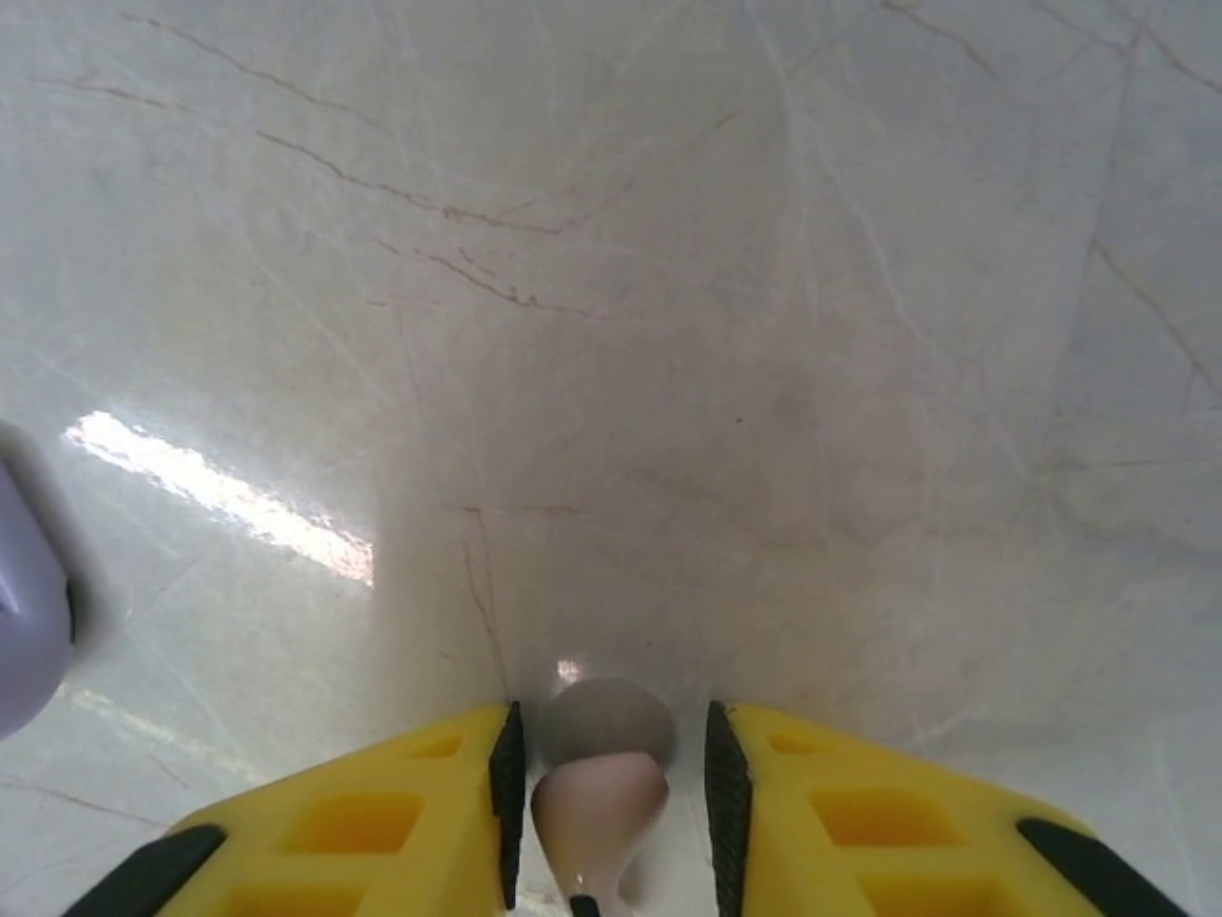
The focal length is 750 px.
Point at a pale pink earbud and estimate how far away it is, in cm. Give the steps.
Pixel: (596, 807)
Edges: (531, 806), (641, 840)
Size in the image = √((641 − 531)² + (840 − 806)²) = 115 px
Physical size ≈ 1.4 cm
Depth = focal length × physical size ÷ size in the image = 750 × 1.4 ÷ 115 = 9.1 cm
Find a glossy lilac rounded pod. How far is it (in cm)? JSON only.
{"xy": [35, 612], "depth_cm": 8.3}
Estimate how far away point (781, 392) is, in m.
0.077
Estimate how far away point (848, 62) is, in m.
0.067
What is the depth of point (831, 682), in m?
0.089
